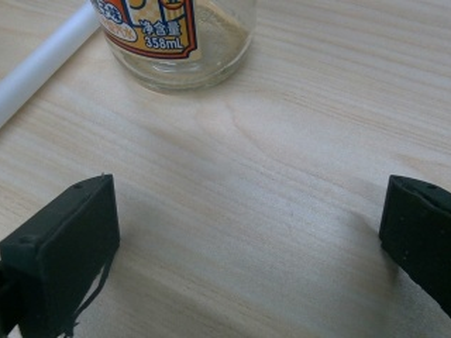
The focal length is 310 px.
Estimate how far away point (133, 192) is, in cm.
10.7
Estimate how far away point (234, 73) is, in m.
0.134
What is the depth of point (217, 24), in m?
0.107
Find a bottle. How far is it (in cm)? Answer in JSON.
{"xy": [178, 40], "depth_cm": 10.1}
